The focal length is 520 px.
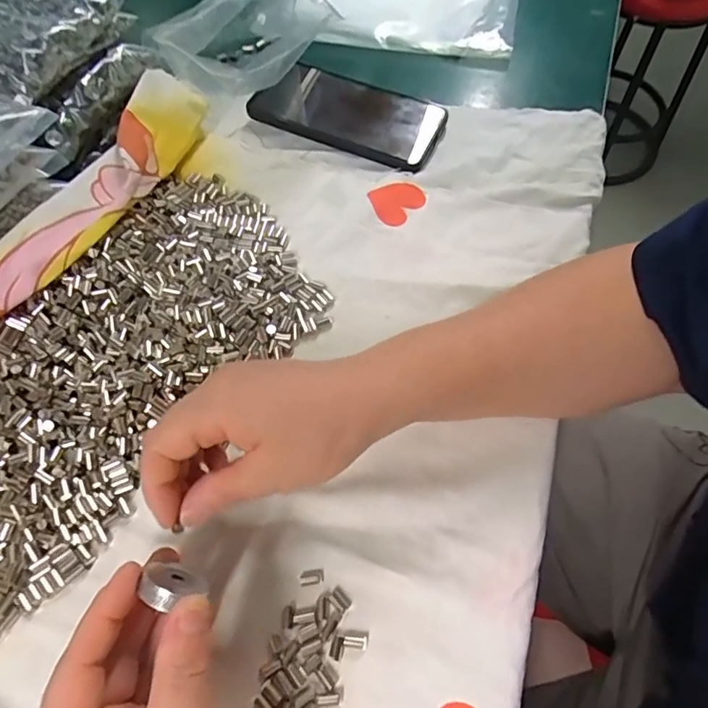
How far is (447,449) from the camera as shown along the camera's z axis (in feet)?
1.017

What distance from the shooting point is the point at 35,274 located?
33.0 cm

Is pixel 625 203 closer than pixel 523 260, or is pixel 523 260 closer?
pixel 523 260

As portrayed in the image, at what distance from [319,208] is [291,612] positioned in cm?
28.7

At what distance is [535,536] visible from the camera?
283 millimetres

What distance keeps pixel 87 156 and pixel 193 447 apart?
1.023 ft

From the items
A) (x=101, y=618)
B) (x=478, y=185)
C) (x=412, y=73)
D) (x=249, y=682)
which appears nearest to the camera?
(x=101, y=618)

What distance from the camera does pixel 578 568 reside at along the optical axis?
0.450 metres

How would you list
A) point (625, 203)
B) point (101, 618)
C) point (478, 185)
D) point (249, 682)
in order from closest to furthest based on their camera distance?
point (101, 618) < point (249, 682) < point (478, 185) < point (625, 203)

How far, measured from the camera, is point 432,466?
0.303 meters

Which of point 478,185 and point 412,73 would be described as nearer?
point 478,185

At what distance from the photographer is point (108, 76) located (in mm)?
418

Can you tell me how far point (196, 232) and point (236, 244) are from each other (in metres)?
0.030

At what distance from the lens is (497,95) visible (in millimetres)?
481

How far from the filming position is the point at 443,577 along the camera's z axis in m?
0.273

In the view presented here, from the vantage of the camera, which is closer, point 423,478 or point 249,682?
point 249,682

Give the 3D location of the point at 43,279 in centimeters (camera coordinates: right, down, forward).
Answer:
(-19.9, -4.8, 33.4)

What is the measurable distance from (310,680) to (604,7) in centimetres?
64.7

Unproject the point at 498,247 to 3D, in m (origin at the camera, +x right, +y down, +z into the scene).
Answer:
(0.106, -0.078, 0.383)

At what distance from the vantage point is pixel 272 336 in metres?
0.344

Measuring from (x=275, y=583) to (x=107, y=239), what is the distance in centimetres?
25.3

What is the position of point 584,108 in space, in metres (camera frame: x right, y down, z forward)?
(0.202, -0.215, 0.457)

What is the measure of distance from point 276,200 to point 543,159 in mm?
221
